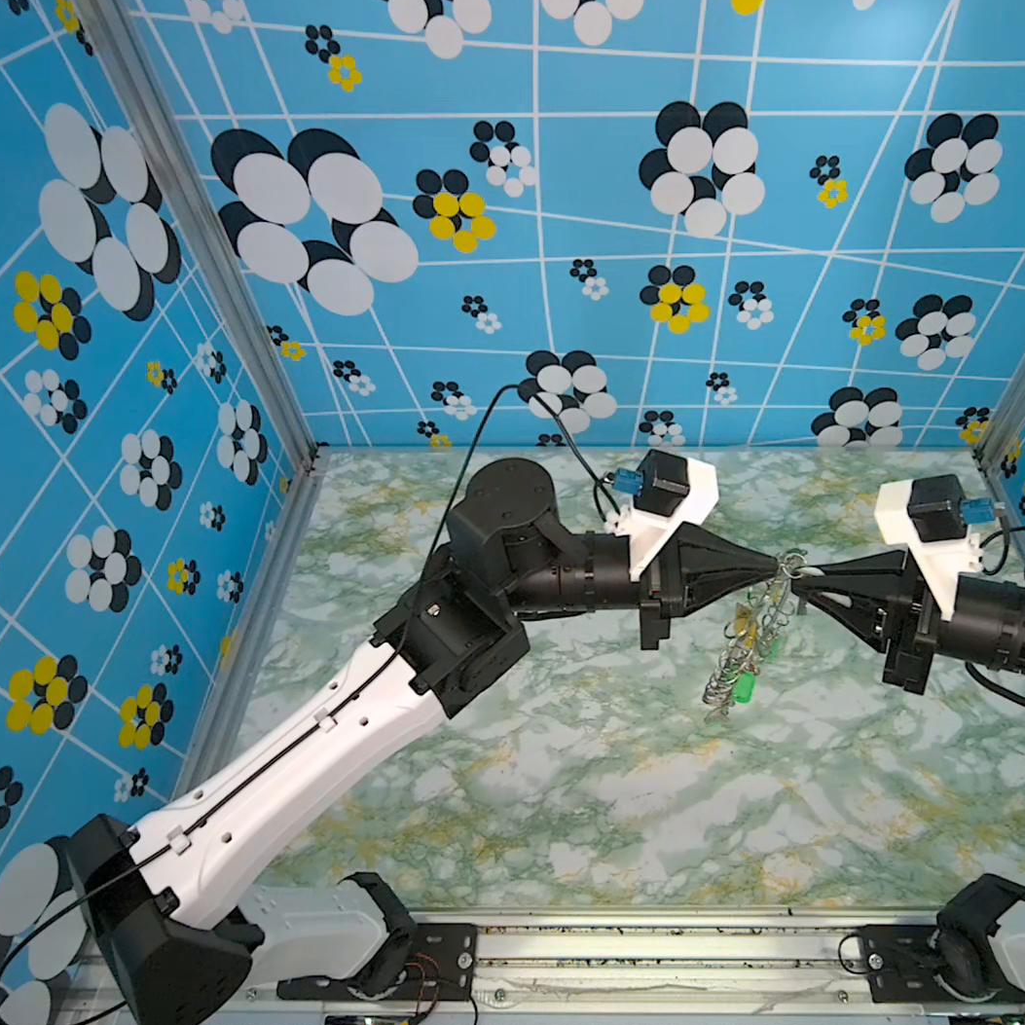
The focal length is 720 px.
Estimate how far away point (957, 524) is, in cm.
41.8
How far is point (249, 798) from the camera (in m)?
0.42
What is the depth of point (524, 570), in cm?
47.4
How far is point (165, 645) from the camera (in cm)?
90.0
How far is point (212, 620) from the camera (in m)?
1.05
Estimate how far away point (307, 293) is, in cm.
102.9
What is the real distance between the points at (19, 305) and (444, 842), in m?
0.70
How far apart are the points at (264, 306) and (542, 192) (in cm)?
44.5
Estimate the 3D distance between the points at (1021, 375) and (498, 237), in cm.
82.3
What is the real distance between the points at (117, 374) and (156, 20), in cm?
38.5
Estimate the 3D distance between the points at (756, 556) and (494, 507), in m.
0.19
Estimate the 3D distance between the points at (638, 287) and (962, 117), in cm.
44.4
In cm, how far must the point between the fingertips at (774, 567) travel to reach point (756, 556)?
1.9
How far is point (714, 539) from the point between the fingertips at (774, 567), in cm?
5.1
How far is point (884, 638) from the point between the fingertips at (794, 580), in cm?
7.3
